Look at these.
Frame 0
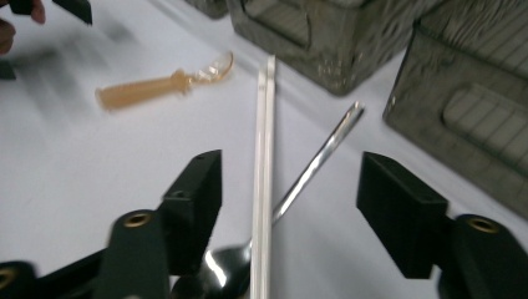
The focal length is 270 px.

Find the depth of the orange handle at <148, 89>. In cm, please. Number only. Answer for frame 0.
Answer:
24.4
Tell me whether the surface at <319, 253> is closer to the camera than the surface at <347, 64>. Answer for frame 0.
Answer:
yes
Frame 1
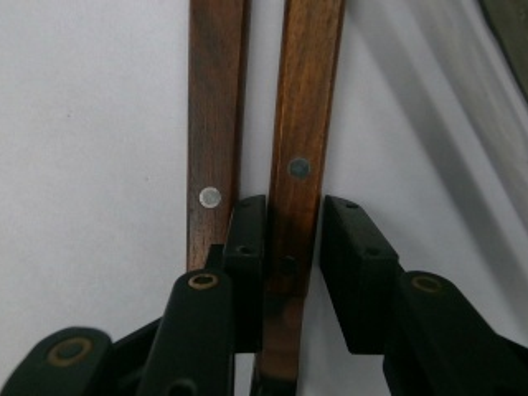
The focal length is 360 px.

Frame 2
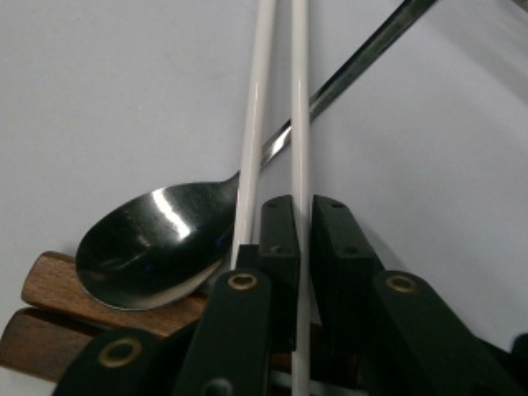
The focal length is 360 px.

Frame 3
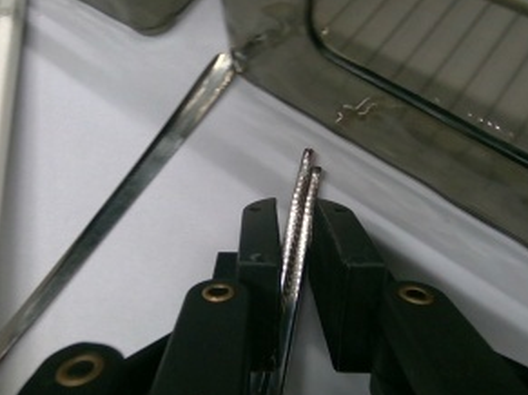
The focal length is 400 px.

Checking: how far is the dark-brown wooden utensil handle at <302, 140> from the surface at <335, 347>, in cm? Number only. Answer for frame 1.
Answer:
6.7
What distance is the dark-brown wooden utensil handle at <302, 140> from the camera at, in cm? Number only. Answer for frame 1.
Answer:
8.2
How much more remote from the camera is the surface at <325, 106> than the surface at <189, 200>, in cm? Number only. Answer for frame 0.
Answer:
14.7
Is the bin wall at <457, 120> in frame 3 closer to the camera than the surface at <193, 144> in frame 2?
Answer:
yes
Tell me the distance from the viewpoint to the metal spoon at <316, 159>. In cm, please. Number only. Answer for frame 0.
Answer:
19.1
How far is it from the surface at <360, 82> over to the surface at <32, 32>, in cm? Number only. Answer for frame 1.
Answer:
9.3
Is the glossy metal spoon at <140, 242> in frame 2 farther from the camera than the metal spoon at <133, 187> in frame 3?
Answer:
no
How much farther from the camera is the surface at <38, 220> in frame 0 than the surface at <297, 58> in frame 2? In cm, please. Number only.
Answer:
7.8
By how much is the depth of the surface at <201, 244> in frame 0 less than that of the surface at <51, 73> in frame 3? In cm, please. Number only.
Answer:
7.1
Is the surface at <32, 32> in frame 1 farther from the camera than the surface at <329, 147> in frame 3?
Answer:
no
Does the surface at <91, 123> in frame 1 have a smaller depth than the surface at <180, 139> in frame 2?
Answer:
yes
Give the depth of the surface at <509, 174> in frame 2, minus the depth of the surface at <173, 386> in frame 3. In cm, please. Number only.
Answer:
6.4
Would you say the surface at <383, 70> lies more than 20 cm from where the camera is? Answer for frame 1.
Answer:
no
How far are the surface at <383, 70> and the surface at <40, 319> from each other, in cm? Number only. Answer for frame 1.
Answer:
12.7
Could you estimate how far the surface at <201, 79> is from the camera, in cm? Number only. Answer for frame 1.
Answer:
8.6
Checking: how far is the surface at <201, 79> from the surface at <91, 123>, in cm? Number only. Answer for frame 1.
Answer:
3.8
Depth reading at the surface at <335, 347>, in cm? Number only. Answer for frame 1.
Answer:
11.1
